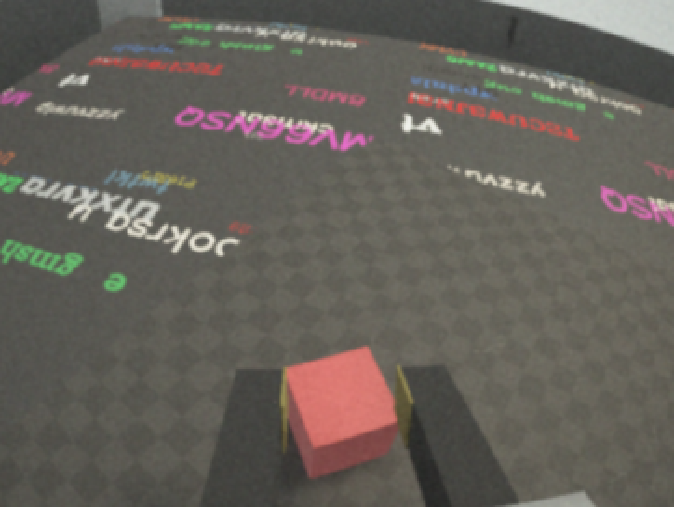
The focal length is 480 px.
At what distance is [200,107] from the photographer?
37.4cm

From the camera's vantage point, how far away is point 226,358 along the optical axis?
20.9 cm

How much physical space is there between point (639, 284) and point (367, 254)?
175 millimetres

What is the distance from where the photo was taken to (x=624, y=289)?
0.257 metres

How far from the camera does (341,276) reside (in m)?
0.250

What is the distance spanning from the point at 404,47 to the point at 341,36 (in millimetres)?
76

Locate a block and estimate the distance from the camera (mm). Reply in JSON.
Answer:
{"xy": [339, 411], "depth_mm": 160}

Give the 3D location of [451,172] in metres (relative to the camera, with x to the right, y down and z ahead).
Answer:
(0.081, -0.056, 0.329)

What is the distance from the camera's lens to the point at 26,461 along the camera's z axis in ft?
0.519

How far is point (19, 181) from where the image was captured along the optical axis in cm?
28.9

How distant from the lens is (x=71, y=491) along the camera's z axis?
0.154 m

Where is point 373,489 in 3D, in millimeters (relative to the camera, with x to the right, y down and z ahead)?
(15, 91, 171)

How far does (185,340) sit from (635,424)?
22.2 cm

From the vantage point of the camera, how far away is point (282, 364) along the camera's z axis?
20.9 centimetres
